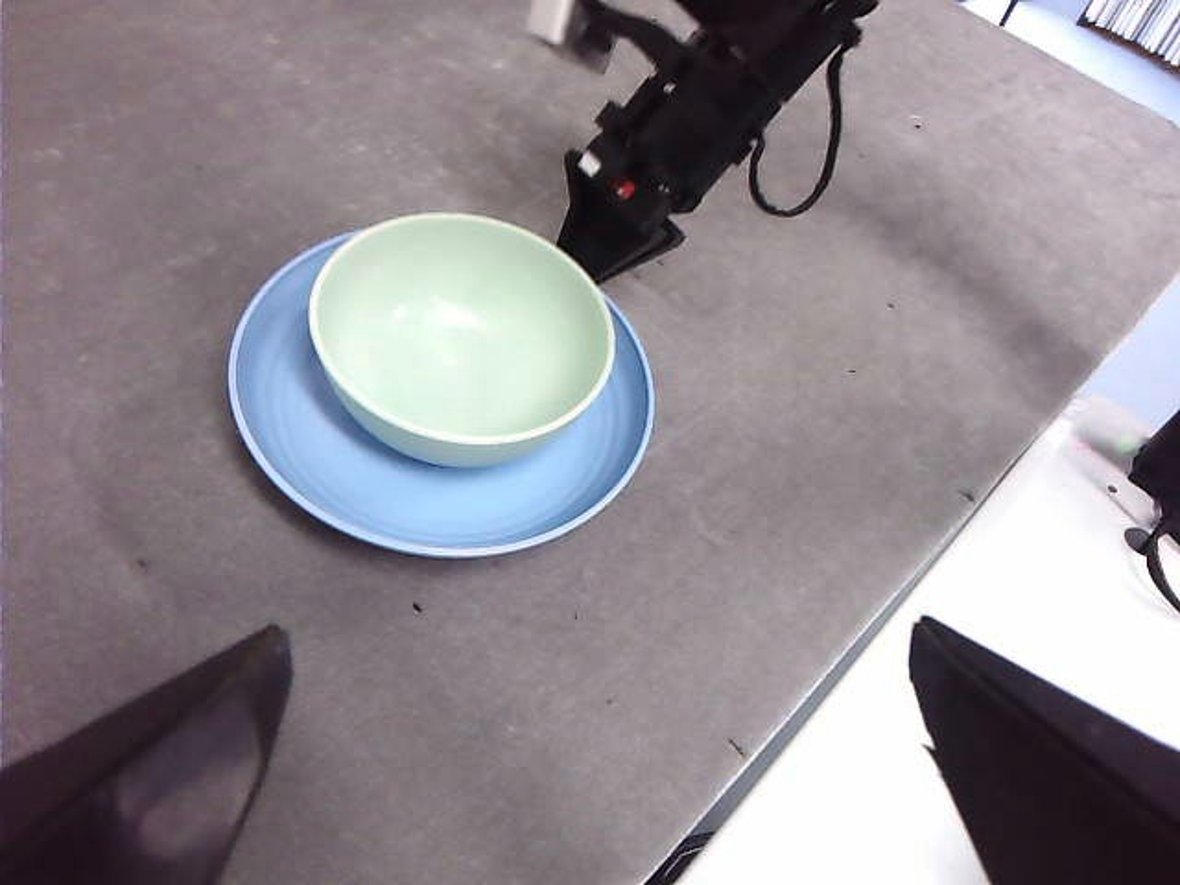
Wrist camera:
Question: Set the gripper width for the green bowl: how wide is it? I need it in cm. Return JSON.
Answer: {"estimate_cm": 14.5}

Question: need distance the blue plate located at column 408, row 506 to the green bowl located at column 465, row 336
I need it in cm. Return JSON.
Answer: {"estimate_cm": 10.5}

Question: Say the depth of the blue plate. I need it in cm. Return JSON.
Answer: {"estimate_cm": 41.2}

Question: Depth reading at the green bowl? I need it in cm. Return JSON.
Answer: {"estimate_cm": 46.2}

